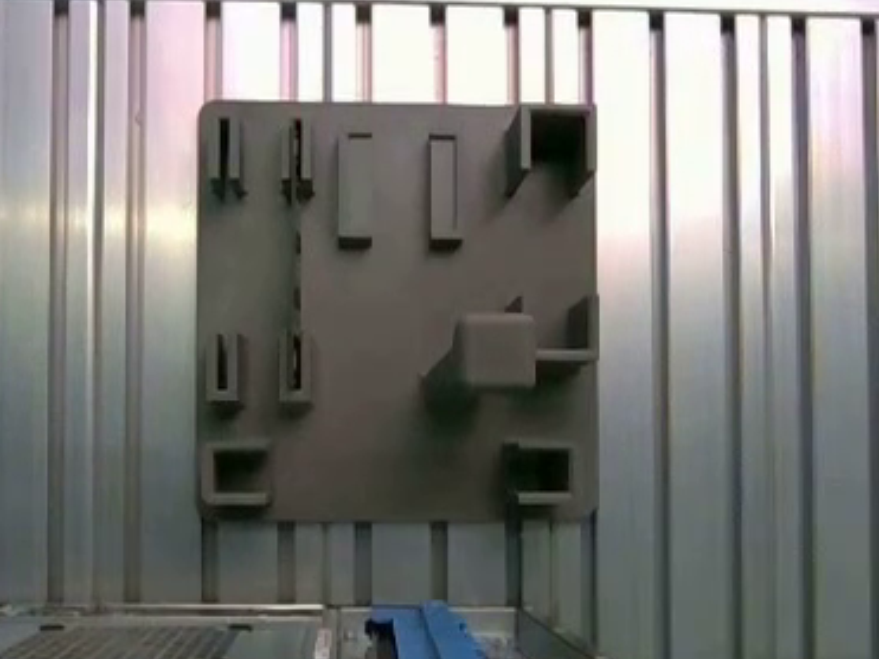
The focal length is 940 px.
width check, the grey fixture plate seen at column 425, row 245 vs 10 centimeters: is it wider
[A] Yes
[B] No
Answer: A
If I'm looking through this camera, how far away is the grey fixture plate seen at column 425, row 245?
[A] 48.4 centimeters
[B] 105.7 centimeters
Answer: A
